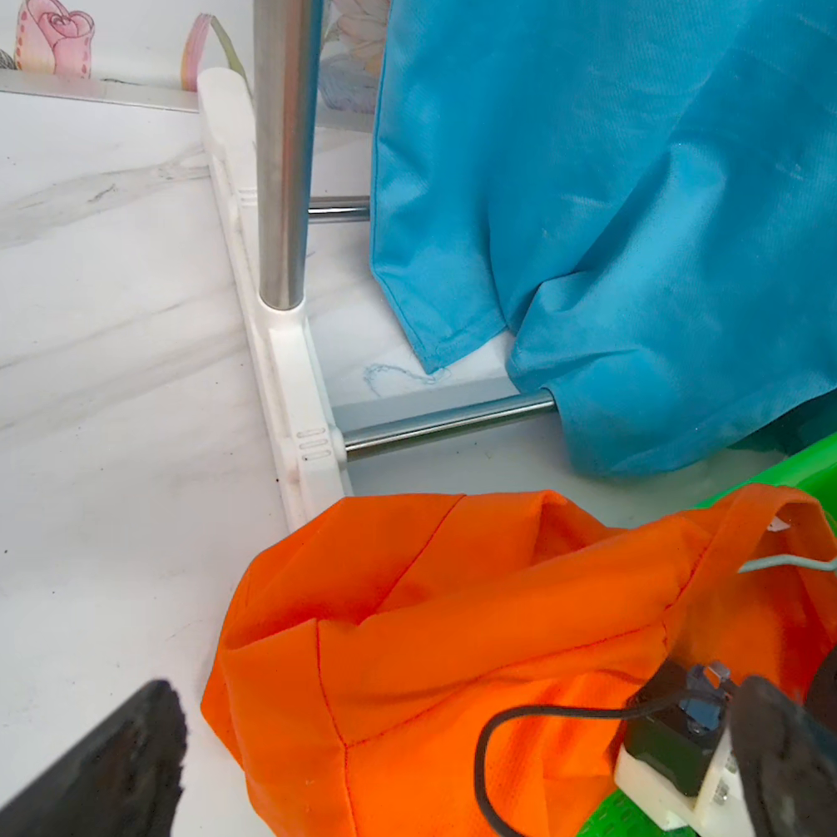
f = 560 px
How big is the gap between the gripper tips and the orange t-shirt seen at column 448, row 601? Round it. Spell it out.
Four inches.

